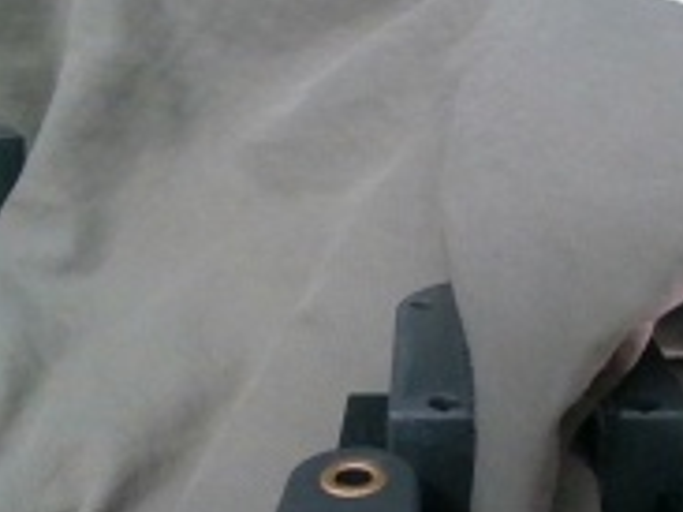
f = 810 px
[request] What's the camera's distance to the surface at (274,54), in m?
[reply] 0.185 m.
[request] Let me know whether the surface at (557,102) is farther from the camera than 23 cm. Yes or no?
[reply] No.
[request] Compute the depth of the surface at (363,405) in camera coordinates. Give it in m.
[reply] 0.096 m.
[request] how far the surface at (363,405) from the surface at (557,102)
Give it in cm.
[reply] 5.9 cm.
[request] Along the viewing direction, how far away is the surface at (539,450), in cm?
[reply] 8.0 cm.
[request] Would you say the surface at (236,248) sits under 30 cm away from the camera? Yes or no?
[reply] Yes.
